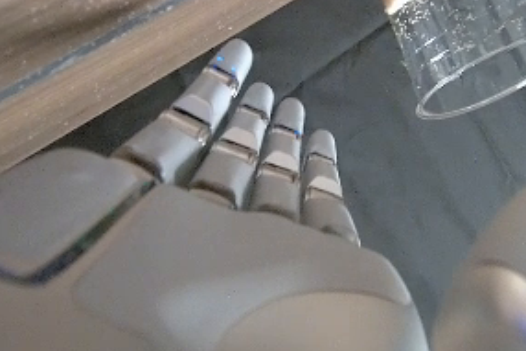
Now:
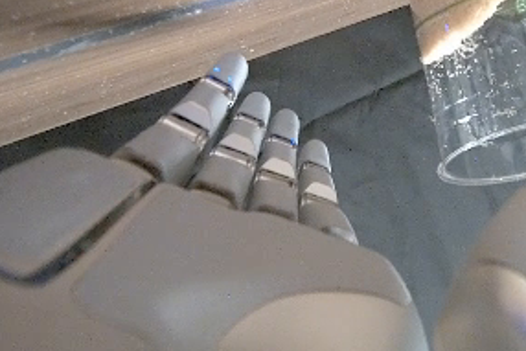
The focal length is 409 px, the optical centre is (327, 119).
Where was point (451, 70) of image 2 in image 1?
[412, 17]
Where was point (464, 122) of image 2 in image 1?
[435, 61]
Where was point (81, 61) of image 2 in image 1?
[71, 75]
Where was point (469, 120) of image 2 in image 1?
[439, 58]
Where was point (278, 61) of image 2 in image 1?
[258, 32]
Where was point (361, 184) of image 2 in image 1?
[356, 134]
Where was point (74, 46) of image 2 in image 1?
[62, 64]
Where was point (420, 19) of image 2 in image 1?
out of view
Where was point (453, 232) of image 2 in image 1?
[450, 162]
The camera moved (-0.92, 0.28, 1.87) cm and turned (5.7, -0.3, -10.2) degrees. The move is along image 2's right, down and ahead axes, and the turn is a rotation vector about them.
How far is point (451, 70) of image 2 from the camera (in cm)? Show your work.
Match in image 1: (412, 17)
Lens distortion: small, but non-square pixels can throw off triangulation
Depth ≈ 21.0 cm
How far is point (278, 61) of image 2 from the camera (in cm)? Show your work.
Match in image 1: (258, 32)
Lens distortion: small, but non-square pixels can throw off triangulation
Depth ≈ 50.2 cm
